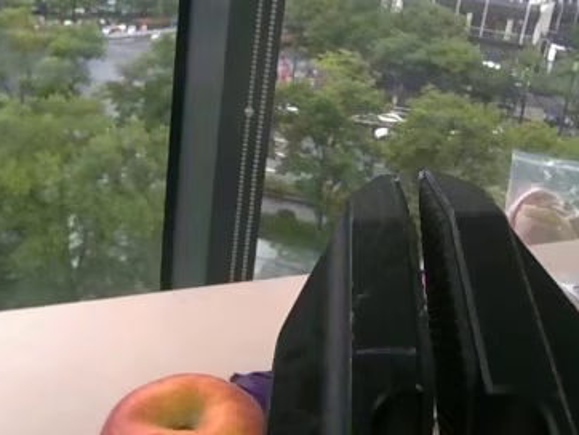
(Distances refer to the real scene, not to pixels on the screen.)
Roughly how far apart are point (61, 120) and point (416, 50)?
52.3cm

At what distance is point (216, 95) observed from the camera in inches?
32.88

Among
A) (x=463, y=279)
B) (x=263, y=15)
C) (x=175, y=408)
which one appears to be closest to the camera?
(x=463, y=279)

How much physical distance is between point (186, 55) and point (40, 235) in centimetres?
32.7

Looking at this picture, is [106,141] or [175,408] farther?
[106,141]

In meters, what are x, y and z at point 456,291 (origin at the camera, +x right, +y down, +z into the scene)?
(0.018, 0.008, 0.068)

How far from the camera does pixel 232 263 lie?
3.100ft

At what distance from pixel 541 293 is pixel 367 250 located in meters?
0.02

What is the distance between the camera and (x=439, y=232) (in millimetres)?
77

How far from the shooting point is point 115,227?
37.50 inches

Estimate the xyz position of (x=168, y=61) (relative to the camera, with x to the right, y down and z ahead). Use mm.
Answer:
(-165, -216, 876)

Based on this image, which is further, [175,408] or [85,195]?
[85,195]

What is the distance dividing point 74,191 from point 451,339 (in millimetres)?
909

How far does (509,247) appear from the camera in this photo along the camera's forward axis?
7.3 cm

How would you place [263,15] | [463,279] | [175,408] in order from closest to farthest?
[463,279] → [175,408] → [263,15]

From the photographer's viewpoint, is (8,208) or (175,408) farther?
(8,208)

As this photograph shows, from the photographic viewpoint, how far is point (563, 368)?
6.1cm

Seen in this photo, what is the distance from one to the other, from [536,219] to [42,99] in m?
0.79

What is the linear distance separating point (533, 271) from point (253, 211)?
845 mm

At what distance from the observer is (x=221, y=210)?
0.90 metres

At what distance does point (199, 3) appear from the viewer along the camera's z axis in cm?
84.1

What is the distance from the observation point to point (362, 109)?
3.148 ft

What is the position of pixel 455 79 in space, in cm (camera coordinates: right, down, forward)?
(26.7, -22.4, 99.0)
